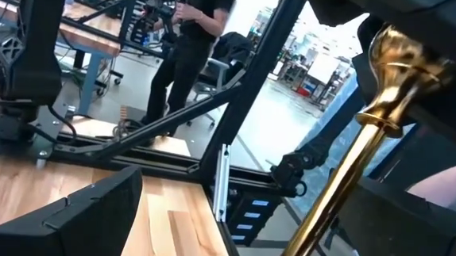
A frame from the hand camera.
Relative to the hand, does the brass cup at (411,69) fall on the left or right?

The answer is right.

